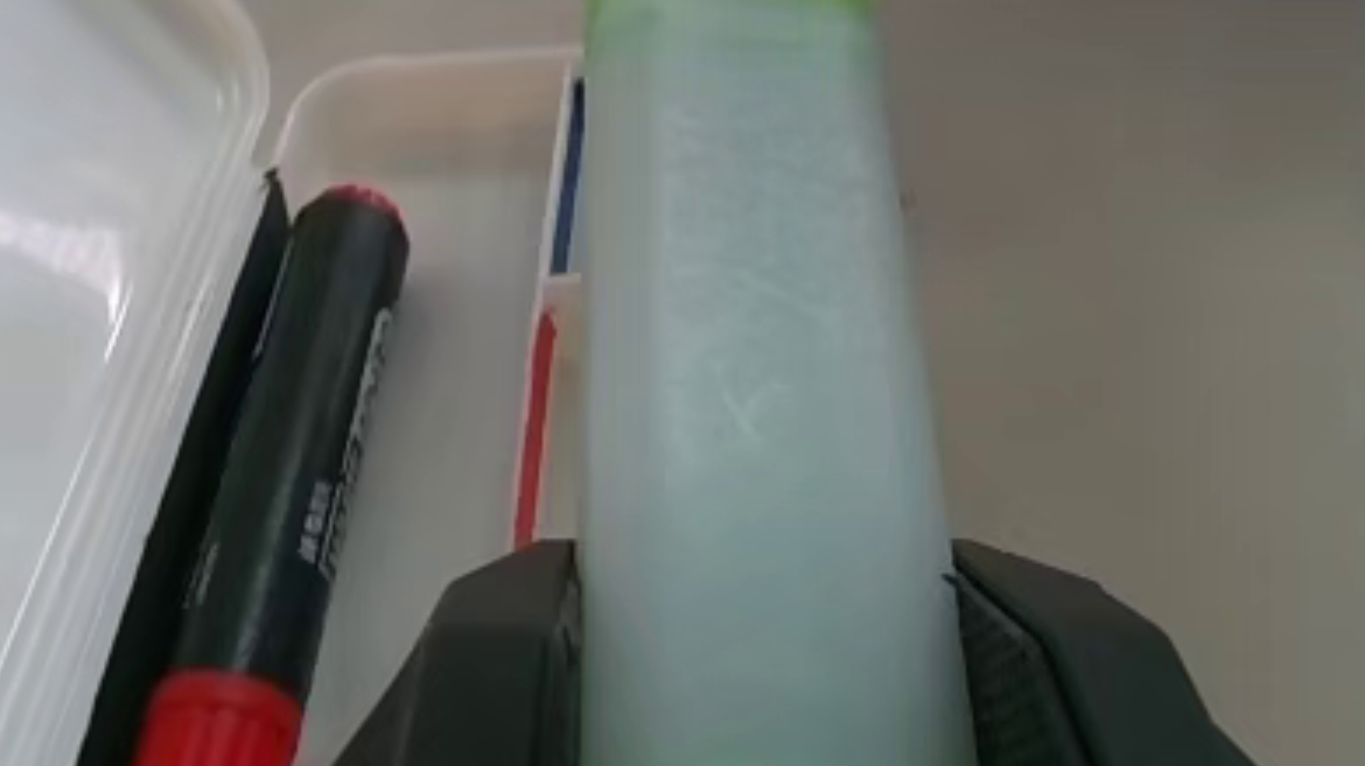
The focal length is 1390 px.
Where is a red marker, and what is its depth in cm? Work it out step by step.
Location: (257, 610)
Endpoints: (193, 570), (328, 608)
Size in pixels = sqrt((328 - 193)^2 + (608 - 570)^2) = 140 px
Physical size: about 1.8 cm
Depth = focal length * physical size / size in pixels = 1390 * 1.8 / 140 = 17.9 cm
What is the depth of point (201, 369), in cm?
19.1
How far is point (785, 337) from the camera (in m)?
0.106
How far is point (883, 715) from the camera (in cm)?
8.6
